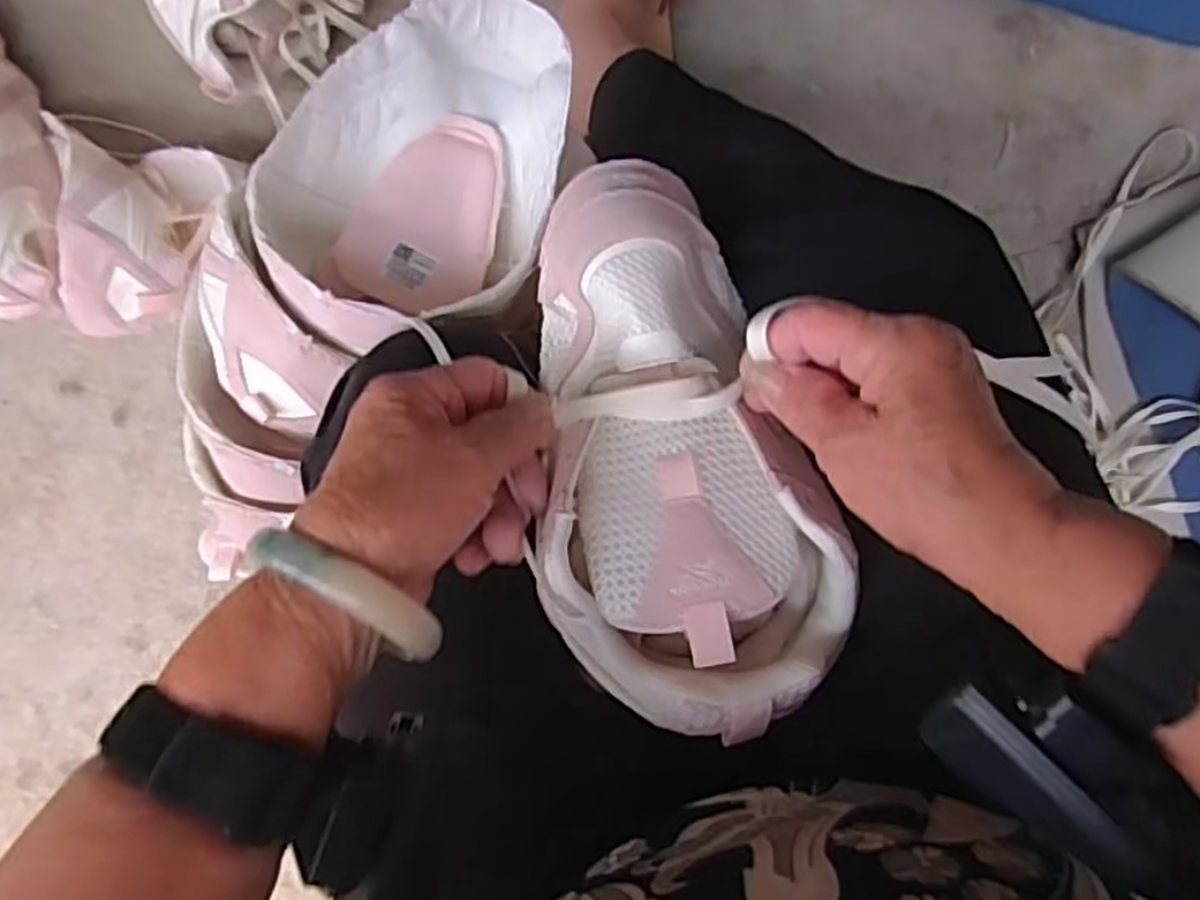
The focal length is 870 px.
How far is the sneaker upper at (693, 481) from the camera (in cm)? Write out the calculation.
Edges: (557, 195), (792, 712)
True size ≈ 23.6 cm
Apparent size = √((792 − 557)² + (712 − 195)²) = 568 px
Depth = focal length × true size / apparent size = 870 × 23.6 / 568 = 36.1 cm
